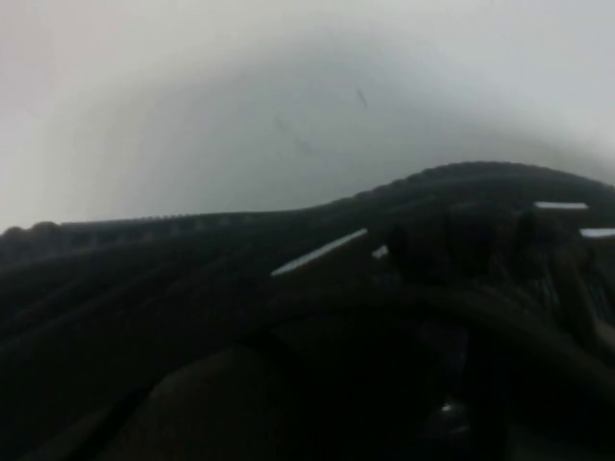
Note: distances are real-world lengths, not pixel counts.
straight-line distance the spot at (226, 202) to the spot at (480, 35): 0.114 m
the spot at (129, 100) depth value: 0.226 m
the spot at (226, 202) camera range: 0.224 m
camera range to the spot at (480, 35): 0.215 m
lens-to-spot at (550, 63) distance: 0.214 m
sensor-to-spot at (319, 184) distance: 0.221 m
the spot at (499, 64) ↔ the spot at (416, 80) distance: 0.030 m
